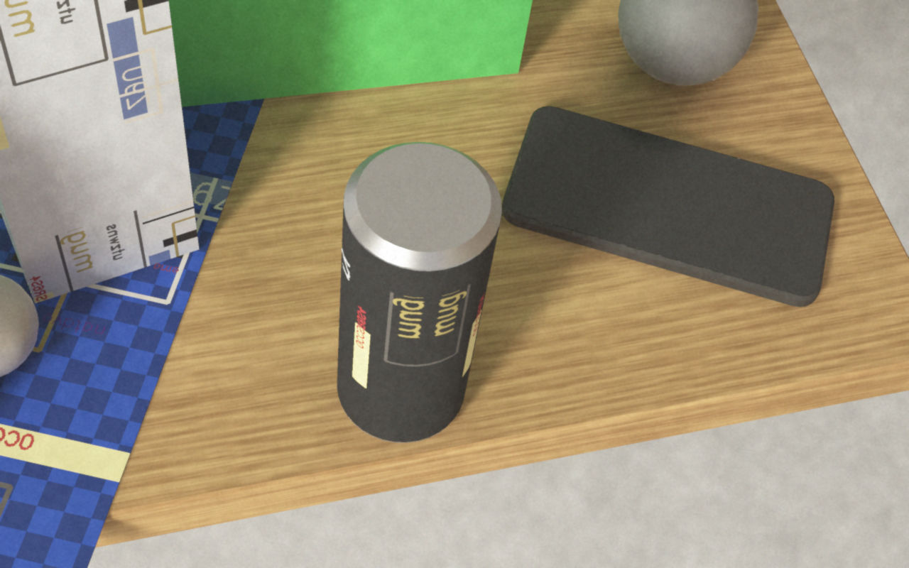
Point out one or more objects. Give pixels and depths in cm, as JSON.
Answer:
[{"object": "phone", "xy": [671, 205], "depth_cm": 60.5}]

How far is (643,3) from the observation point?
615mm

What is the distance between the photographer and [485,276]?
17.89 inches

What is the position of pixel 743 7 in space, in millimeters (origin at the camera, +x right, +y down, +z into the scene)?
(134, -128, 612)

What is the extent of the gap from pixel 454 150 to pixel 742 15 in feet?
0.739

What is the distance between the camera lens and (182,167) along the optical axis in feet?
1.725

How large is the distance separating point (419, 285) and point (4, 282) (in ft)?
0.601

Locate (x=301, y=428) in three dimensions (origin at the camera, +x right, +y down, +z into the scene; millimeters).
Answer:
(-62, 59, 535)

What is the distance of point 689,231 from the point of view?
23.52 inches

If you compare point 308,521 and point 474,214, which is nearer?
point 474,214

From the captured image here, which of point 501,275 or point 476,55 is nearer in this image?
point 501,275

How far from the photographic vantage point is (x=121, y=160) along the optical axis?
0.506 m

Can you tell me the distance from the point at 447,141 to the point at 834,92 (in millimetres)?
1369

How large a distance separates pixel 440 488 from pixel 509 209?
91.9cm

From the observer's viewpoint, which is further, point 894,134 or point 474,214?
point 894,134

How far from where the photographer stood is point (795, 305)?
588 millimetres

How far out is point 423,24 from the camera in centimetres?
60.7

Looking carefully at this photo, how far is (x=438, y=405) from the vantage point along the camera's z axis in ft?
1.678
